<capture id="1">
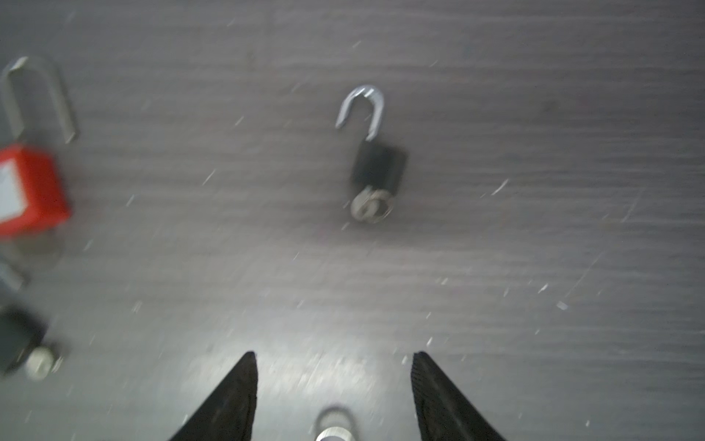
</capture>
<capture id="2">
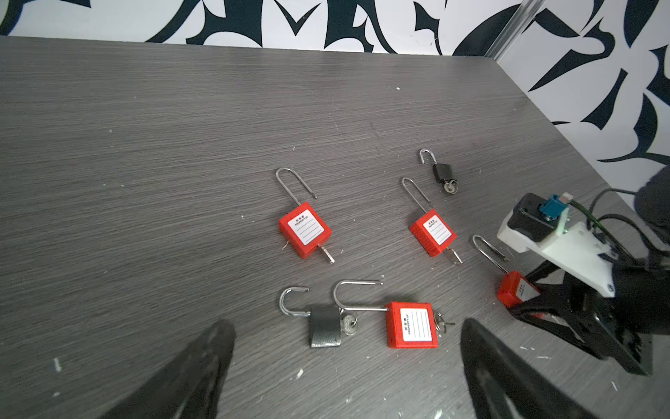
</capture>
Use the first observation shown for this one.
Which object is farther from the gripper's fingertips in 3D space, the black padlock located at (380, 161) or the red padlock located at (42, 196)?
red padlock
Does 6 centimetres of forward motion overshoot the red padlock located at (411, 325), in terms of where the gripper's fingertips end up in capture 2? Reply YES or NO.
NO
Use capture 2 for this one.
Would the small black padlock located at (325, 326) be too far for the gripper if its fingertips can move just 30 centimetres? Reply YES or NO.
NO
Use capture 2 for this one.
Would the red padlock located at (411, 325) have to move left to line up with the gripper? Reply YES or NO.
YES
